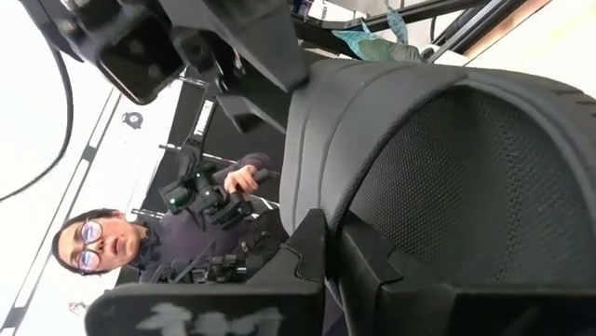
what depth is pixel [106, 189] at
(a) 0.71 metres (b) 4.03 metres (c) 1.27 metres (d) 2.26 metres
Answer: d
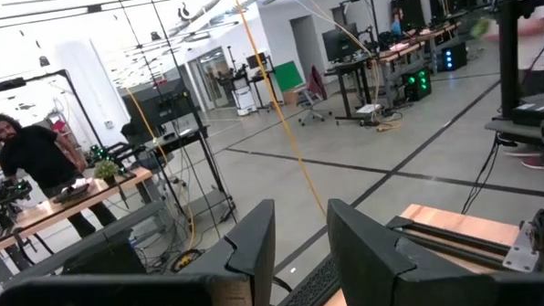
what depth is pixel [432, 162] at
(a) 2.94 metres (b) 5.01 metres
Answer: a
